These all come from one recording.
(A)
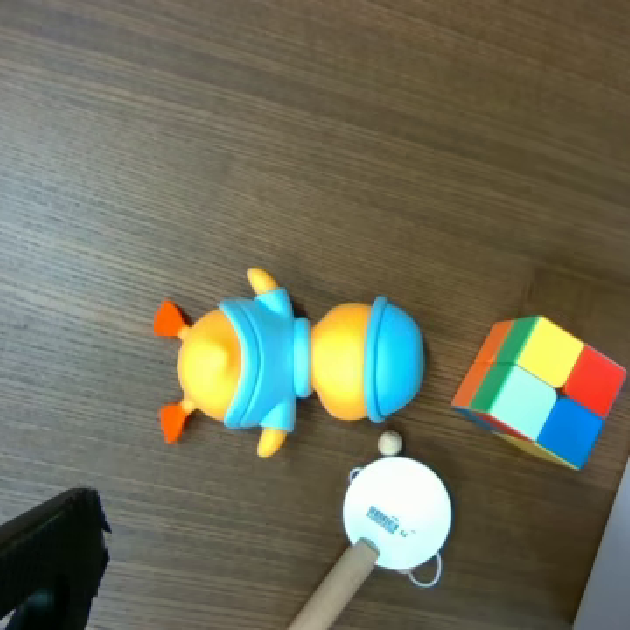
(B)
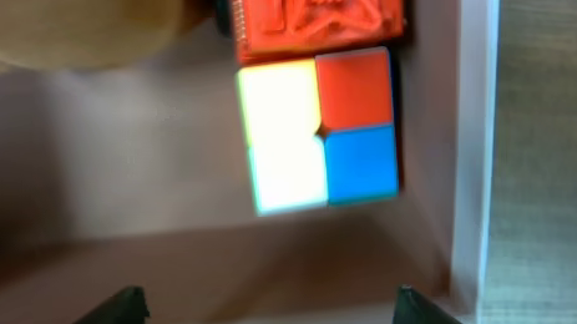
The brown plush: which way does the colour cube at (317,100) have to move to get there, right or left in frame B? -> left
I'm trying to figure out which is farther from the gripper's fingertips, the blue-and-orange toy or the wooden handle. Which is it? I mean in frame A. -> the wooden handle
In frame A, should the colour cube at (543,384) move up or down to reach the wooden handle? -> down
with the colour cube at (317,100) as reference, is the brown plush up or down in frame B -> up
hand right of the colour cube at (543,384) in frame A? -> no
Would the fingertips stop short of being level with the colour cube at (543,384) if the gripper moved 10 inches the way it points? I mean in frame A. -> no
